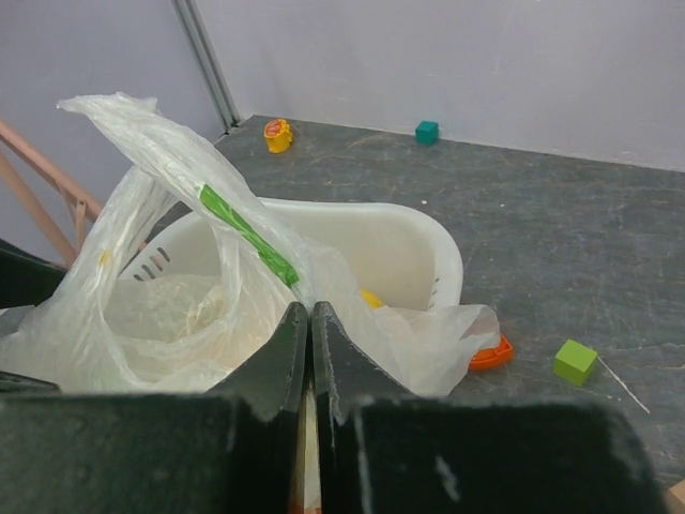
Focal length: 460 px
Of point (x=661, y=63) and point (x=534, y=157), the more distant from the viewpoint is point (x=534, y=157).
In this image, the depth of point (x=568, y=85) is roughly 57.7 centimeters.
Depth-wise, of point (x=488, y=424) and point (x=539, y=376), the nearer is point (x=488, y=424).
Point (x=438, y=120) has a depth from the camera of 71.3 centimeters.
Point (x=650, y=39) lies at roughly 50.2 centimeters from the camera.
